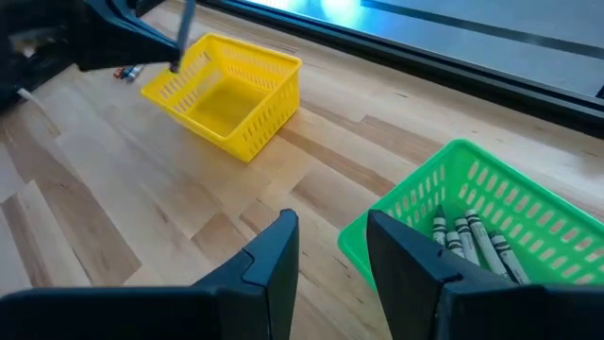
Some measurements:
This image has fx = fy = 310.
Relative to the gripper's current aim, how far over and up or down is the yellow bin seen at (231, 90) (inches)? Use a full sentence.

You point straight at the yellow bin seen at (231, 90) after moving 4.2 inches to the left and 0.6 inches up.

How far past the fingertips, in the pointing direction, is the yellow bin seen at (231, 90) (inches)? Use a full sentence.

To be level with the yellow bin seen at (231, 90), the gripper must still advance 11.8 inches.

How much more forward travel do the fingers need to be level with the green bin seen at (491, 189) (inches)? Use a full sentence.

Ignoring sideways offset, the green bin seen at (491, 189) is ahead of the fingertips along the gripper's axis by 3.6 inches.

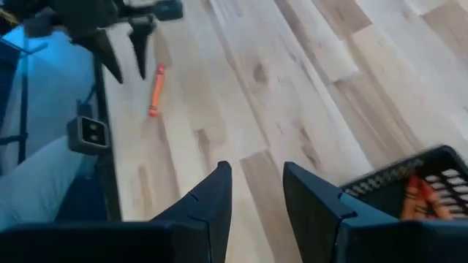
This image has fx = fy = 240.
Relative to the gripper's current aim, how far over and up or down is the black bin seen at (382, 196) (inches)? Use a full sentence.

You point straight at the black bin seen at (382, 196) after moving 5.2 inches to the right and 3.4 inches down.

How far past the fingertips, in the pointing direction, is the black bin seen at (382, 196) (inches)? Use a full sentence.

To be level with the black bin seen at (382, 196), the gripper must still advance 4.0 inches.

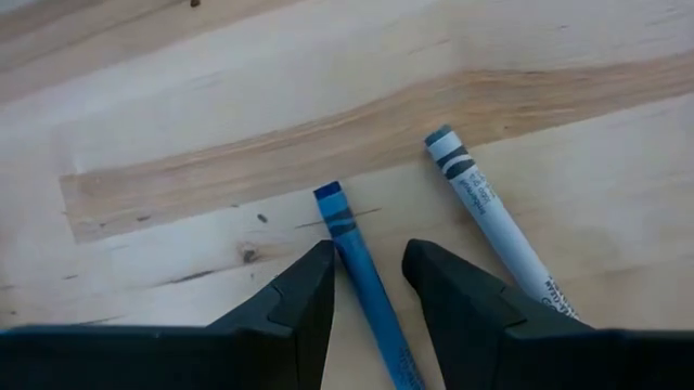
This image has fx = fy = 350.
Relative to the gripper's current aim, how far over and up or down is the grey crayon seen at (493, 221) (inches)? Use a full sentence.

You point straight at the grey crayon seen at (493, 221) after moving 1.0 inches to the right and 0.8 inches up.

